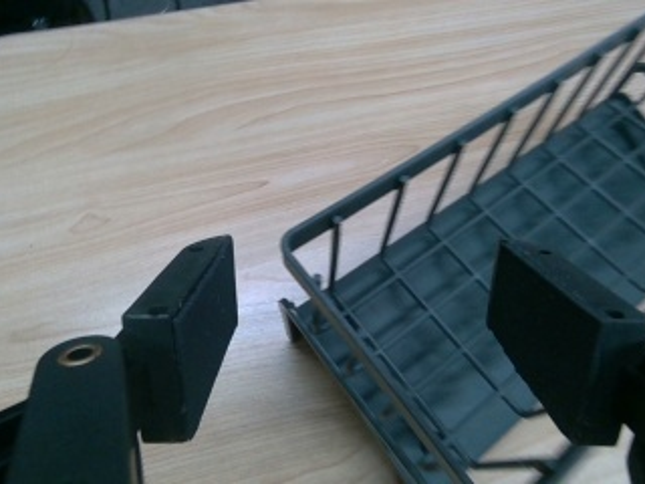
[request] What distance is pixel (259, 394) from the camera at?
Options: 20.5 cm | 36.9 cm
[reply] 20.5 cm
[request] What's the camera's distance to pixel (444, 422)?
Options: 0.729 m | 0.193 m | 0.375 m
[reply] 0.193 m
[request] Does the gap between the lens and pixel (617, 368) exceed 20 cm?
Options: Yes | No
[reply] No
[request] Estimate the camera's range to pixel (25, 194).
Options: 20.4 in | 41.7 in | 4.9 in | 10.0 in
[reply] 10.0 in
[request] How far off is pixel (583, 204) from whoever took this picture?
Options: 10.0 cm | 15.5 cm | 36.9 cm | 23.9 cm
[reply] 23.9 cm
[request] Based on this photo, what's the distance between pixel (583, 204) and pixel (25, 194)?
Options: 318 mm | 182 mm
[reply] 318 mm
